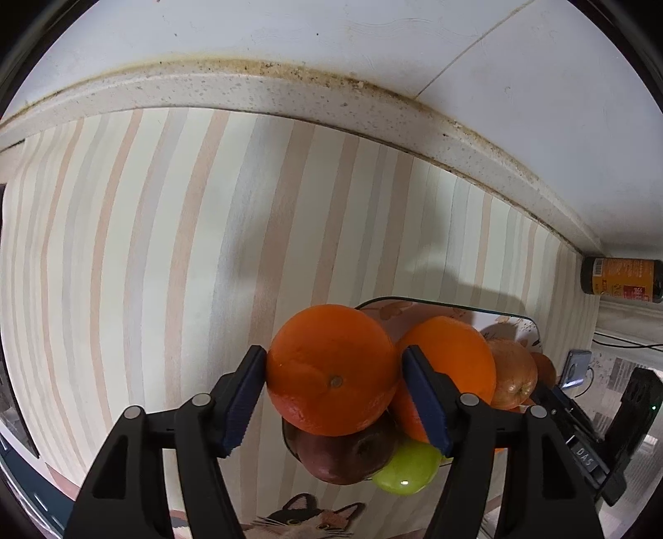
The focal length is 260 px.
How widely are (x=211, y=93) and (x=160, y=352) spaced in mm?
185

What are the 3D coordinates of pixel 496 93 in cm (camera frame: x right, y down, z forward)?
(9.5, -11.0, 9.4)

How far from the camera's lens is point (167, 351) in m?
0.148

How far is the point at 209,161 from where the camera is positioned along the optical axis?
146 millimetres

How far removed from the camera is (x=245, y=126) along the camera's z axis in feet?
0.487

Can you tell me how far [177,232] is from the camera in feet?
0.476

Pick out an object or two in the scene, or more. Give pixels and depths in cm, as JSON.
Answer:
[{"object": "green apple", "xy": [408, 469], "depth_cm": 13.4}, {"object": "dark red apple", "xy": [340, 456], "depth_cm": 11.4}]

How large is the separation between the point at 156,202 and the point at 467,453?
20.6cm

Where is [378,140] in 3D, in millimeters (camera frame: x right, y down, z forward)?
(35, -108, 172)

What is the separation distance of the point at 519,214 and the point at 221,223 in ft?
0.921

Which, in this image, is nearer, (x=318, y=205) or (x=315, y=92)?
(x=315, y=92)

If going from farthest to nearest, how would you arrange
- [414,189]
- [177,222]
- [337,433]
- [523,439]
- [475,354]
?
[414,189] → [177,222] → [475,354] → [337,433] → [523,439]

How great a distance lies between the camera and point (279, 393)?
0.090 m

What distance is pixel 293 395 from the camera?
3.41 inches

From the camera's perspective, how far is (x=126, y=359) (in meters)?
0.139

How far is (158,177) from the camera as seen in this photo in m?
0.137

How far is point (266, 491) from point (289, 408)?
0.174 meters

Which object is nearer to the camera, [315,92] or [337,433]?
[337,433]
